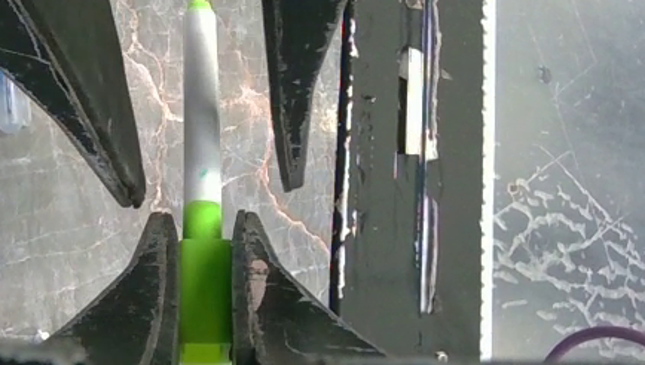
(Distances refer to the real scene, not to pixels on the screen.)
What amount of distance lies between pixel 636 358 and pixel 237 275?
1.720 ft

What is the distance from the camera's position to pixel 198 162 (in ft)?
0.490

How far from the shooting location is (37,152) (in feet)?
0.920

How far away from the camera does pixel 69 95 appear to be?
0.118m

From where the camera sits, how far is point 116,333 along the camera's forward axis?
79 millimetres

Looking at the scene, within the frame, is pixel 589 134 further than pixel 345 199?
Yes

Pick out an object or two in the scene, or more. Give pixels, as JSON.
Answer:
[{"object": "green cap", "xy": [205, 301]}]

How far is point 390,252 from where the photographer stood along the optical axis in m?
0.405

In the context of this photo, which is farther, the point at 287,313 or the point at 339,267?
the point at 339,267

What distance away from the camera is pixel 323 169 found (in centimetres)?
37.9

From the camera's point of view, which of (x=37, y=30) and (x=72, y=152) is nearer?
(x=37, y=30)

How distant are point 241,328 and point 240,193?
0.263 meters

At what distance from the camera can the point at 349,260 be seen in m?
0.387

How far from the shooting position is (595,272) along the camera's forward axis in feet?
1.711

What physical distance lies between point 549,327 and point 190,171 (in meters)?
0.399

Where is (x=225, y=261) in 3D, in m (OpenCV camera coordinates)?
(-0.017, 0.014, 0.110)

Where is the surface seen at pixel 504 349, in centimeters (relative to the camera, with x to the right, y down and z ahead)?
(11.8, 11.0, 45.8)

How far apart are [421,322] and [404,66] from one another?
16.1 centimetres
